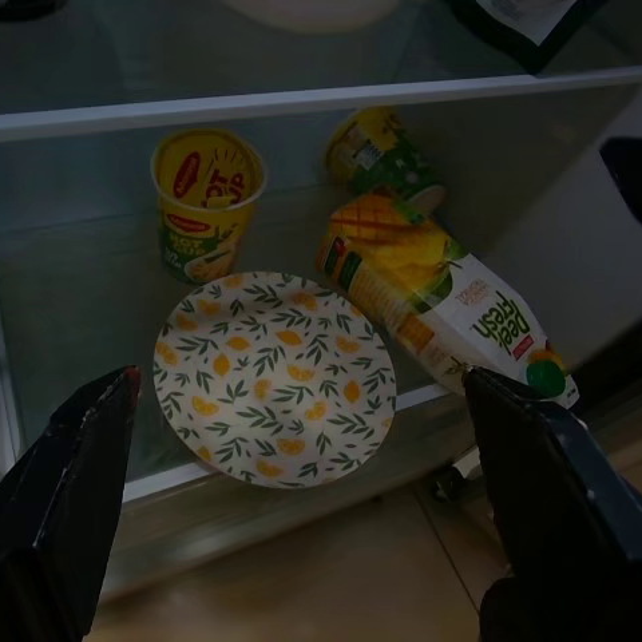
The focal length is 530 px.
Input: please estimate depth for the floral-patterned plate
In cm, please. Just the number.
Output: 32.8
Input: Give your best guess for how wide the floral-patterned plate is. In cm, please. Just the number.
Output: 14.8
